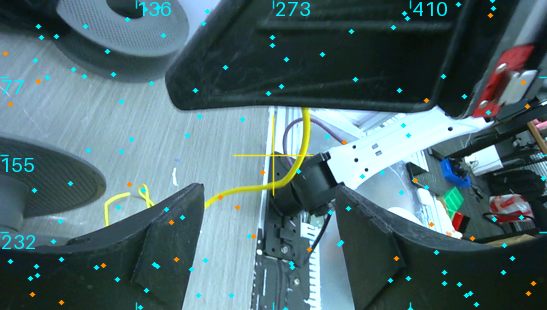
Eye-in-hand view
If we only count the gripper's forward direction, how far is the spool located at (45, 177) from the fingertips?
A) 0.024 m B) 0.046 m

B)

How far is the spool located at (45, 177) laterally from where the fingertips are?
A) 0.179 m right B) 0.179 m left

B)

